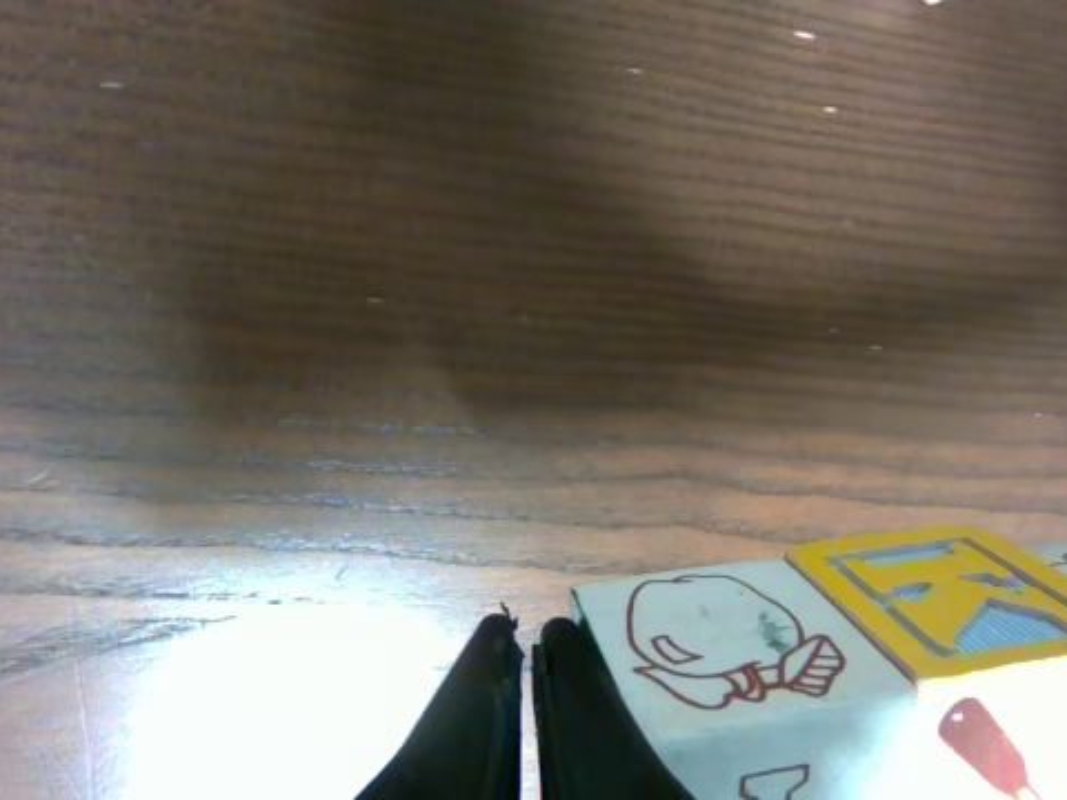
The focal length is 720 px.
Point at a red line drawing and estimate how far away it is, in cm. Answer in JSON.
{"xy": [721, 645], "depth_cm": 8.6}
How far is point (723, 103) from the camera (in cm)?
16.1
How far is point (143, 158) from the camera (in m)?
0.129
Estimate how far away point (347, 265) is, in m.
0.141
